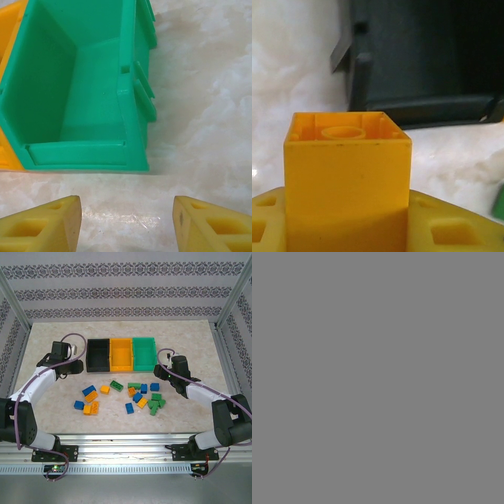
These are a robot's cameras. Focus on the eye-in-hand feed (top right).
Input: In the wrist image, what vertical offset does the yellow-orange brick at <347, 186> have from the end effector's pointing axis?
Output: 2.1 cm up
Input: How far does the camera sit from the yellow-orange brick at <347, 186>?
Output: roughly 7.2 cm
